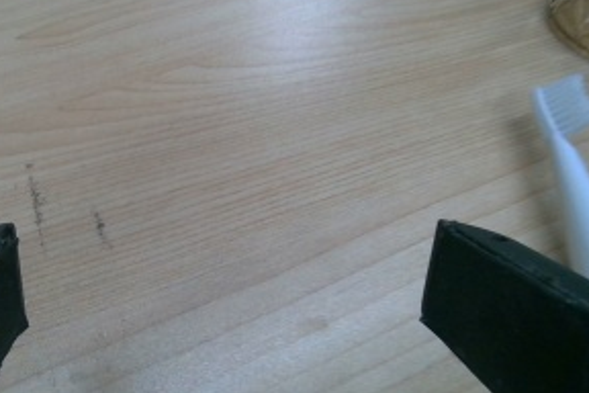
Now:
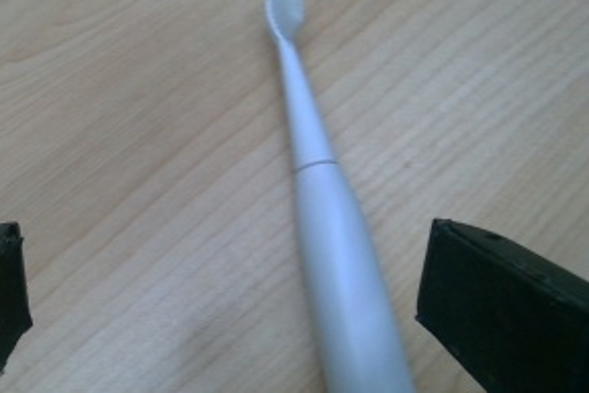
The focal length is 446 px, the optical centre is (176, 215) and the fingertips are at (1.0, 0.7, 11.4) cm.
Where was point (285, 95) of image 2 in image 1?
[556, 191]
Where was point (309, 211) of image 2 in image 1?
out of view
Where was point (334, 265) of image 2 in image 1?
out of view
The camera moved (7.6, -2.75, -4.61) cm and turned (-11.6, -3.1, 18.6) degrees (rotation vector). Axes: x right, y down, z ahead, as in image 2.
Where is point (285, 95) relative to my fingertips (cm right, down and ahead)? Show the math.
Match in image 1: (556, 191)
Lens distortion: small
With the camera's turn undone = (556, 191) rotated by (11.6, 3.1, -18.6) degrees = (579, -45)
Shift in x = 579 − 285 = 294 px
Pixels from centre = 579 − 176 = 403 px
Depth = (focal length × move right − pixels from centre × move ahead) / shift = (446 × 7.6 − 403 × (-4.61)) / 294 = (3389.6 − (-1857.83)) / 294 = 5247.43 / 294 = 17.8 cm
Right of the camera = (x − centre x) × depth / focal length = (285 − 176) × 17.8 / 446 = 4.4 cm
Down from the camera = (y − centre y) × depth / focal length = (95 − 215) × 17.8 / 446 = -4.8 cm
Offset = (right, down, depth) − fingertips = (4.4, -4.8, 17.8) − (1.0, 0.7, 11.4) = (3.4, -5.5, 6.4) cm
Would closing now pinch that exact spot? no
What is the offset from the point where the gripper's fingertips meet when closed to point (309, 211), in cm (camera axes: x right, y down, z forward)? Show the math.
Match in image 1: out of view, so can't triangulate
Depth ≈ 15.4 cm
Right of the camera = (x − centre x) × depth / focal length = (309 − 176) × 15.4 / 446 = 4.6 cm
Down from the camera = (y − centre y) × depth / focal length = (211 − 215) × 15.4 / 446 = -0.1 cm
Offset = (right, down, depth) − fingertips = (4.6, -0.1, 15.4) − (1.0, 0.7, 11.4) = (3.6, -0.8, 4.0) cm
Would closing now pinch that exact spot? no
